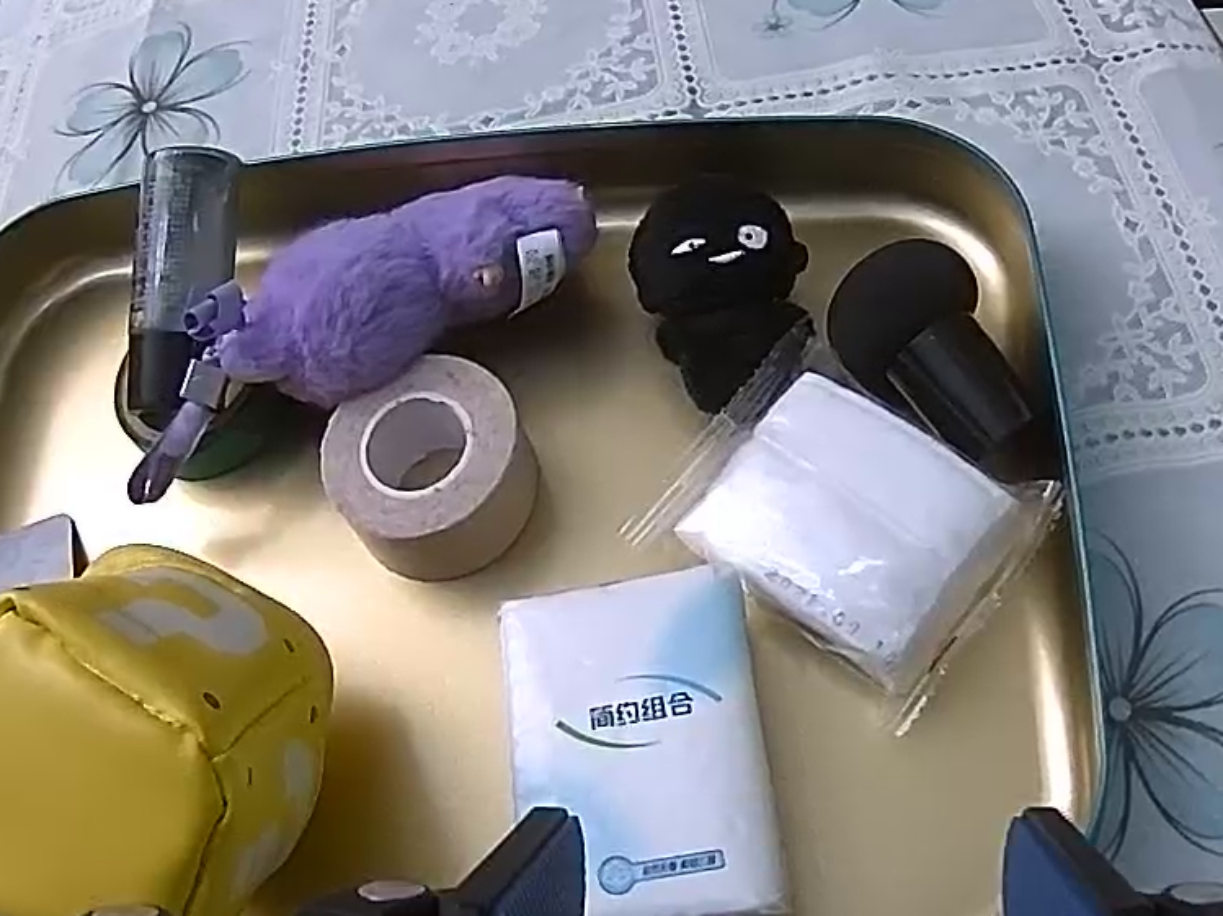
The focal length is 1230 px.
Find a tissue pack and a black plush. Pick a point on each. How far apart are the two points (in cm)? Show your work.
Tissue pack: pixel (645, 730), depth ≈ 24.4 cm
Black plush: pixel (719, 289), depth ≈ 28.9 cm
Difference in the image plane ≈ 10.0 cm
Depth difference = 28.9 − 24.4 = 4.5 cm
Total distance = √(difference in the image plane² + depth difference²) = √(10.0² + 4.5²) = 11.0 cm
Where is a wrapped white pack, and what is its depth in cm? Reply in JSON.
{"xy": [866, 534], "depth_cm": 26.4}
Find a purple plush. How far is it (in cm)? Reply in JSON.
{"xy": [409, 289], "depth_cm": 27.8}
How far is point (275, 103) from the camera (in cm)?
36.5
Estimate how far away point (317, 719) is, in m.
0.24
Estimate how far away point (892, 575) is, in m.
0.26
